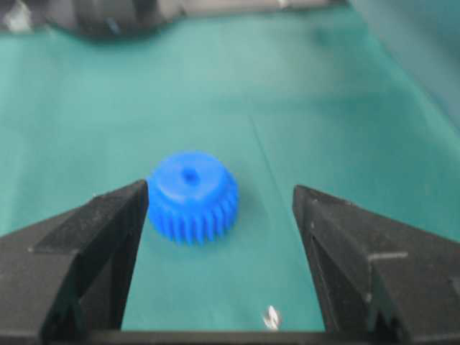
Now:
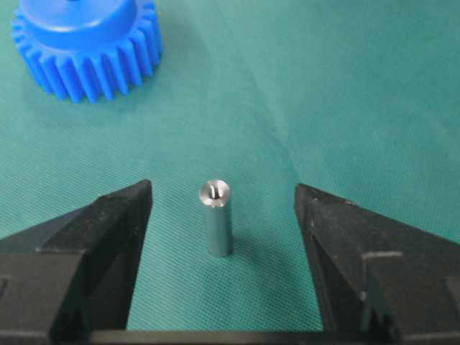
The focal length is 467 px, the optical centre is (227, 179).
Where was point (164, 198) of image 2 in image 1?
[235, 315]
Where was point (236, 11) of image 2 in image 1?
[288, 187]
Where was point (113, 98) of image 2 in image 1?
[204, 243]
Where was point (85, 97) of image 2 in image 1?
[184, 239]
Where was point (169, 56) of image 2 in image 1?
[241, 215]
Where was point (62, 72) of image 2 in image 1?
[174, 224]
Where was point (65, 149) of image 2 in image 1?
[170, 275]
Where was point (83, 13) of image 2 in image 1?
[194, 189]
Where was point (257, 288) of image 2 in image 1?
out of view
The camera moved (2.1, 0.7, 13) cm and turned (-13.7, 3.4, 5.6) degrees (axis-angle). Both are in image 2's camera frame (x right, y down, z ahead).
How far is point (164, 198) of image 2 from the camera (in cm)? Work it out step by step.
Same point in image 1: (235, 315)
Lens distortion: small
Corrected for the turn = (235, 315) rotated by (13.7, -3.4, -5.6) degrees = (215, 200)
Disparity in x = 215 − 164 = 51 px
Pixels from centre = 215 − 227 = -12 px
Depth = (focal length × move right − pixels from centre × move ahead) / disparity = (467 × 2.1 − (-12) × 13) / 51 = (980.7 − (-156)) / 51 = 1136.7 / 51 = 22.3 cm
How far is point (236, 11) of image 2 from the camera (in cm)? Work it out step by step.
Same point in image 1: (288, 187)
Lens distortion: small
Corrected for the turn = (288, 187) rotated by (13.7, -3.4, -5.6) degrees = (256, 69)
Disparity in y = 69 − 11 = 58 px
Pixels from centre = 69 − 179 = -110 px
Depth = (focal length × move down − pixels from centre × move ahead) / disparity = (467 × 0.7 − (-110) × 13) / 58 = (326.9 − (-1430)) / 58 = 1756.9 / 58 = 30.3 cm
